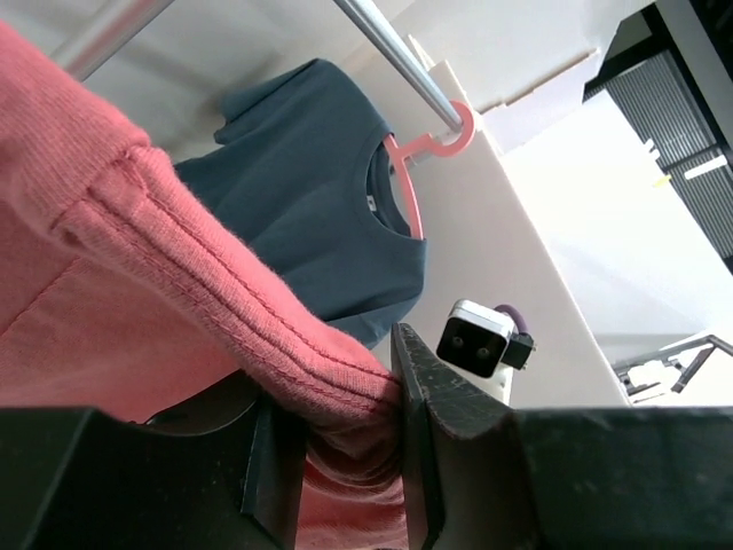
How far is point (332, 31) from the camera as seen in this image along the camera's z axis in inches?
29.29

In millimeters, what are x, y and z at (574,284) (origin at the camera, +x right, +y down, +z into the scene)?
(883, 14, 1928)

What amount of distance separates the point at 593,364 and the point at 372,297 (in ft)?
1.30

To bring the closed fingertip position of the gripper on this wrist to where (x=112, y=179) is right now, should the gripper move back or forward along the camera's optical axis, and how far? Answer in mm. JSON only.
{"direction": "back", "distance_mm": 62}

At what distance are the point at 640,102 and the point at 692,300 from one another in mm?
2262

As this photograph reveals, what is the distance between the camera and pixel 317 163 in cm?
70.7

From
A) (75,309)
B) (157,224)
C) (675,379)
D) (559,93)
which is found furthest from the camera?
(675,379)

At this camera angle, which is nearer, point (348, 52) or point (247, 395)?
point (247, 395)

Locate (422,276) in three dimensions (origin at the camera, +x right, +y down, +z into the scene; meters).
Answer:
(0.073, -0.007, 0.630)

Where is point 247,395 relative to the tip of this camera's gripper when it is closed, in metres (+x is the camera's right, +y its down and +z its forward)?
(-0.019, 0.007, -0.059)

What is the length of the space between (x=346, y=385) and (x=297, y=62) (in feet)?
2.62

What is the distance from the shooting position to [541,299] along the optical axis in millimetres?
760

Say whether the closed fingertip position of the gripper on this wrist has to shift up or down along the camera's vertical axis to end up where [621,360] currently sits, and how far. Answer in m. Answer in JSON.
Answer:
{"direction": "down", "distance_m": 0.319}

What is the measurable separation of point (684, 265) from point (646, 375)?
479mm

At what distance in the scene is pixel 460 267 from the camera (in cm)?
80.1

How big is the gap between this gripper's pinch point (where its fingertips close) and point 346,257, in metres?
0.53

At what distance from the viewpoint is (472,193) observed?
0.78 meters

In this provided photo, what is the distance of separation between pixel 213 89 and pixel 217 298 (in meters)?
0.76

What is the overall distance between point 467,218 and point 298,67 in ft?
1.24

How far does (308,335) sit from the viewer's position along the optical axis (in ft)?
0.32

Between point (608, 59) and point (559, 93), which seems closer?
point (559, 93)

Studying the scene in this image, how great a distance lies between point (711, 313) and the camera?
5.808 feet

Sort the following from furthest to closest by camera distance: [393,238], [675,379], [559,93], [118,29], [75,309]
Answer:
[675,379]
[559,93]
[393,238]
[118,29]
[75,309]

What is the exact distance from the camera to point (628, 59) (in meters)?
3.38

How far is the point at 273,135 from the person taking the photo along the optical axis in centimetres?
73.2

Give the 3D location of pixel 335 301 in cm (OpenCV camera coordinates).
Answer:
(-5.2, 3.0, 66.8)

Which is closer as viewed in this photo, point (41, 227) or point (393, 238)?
point (41, 227)
